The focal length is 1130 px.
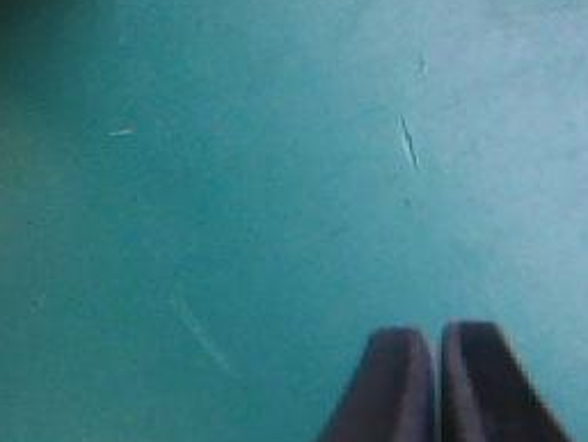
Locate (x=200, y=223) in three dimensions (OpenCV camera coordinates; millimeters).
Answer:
(-19, 0, 233)

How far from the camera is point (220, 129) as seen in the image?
236 mm

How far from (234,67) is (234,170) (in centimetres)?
2.2

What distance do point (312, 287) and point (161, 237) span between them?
3.3 cm

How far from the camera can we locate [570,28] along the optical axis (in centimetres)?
22.5

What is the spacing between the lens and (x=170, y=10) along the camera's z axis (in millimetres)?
243

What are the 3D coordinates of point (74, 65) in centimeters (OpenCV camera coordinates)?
(-4.6, -3.3, 24.5)

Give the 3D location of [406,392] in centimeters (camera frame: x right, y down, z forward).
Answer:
(1.0, 1.5, 10.1)

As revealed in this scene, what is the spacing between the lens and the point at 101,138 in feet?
0.789

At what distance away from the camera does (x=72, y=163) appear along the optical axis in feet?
0.790

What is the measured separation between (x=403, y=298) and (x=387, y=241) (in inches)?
0.46

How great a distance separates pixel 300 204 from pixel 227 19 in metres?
0.044

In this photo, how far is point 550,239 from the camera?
0.218 meters

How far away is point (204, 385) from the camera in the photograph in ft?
0.742

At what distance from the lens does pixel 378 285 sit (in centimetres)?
22.3

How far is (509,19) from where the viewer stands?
0.228m

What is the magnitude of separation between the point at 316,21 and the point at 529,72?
0.151ft
